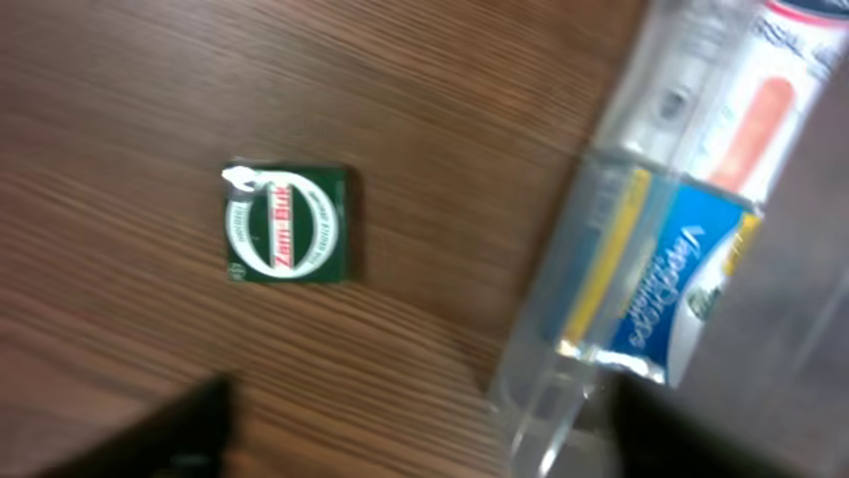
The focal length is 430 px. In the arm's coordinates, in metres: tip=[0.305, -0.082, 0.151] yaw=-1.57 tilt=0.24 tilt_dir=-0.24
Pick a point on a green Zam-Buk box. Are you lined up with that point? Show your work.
Green Zam-Buk box: at (284, 205)
Going straight down, the gripper lands at: (407, 236)
Offset right in the picture ≈ -0.063 m
Offset up in the picture ≈ 0.022 m
Picture right, in the arm's axes = (cos(yaw), sin(yaw)) = (cos(-1.57), sin(-1.57)) = (0.001, -1.000)
Picture up, in the arm's axes = (-sin(yaw), cos(yaw)) = (1.000, 0.001)
Move = offset right · picture right + offset up · picture up = -0.063 · (0.001, -1.000) + 0.022 · (1.000, 0.001) = (0.022, 0.063) m
Target = tip + move = (0.305, -0.082) + (0.022, 0.063) = (0.327, -0.019) m
Length of the move = √(0.022² + 0.063²) = 0.067 m
Lined up (within 0.02 m)? 0.067 ≥ 0.02, so no
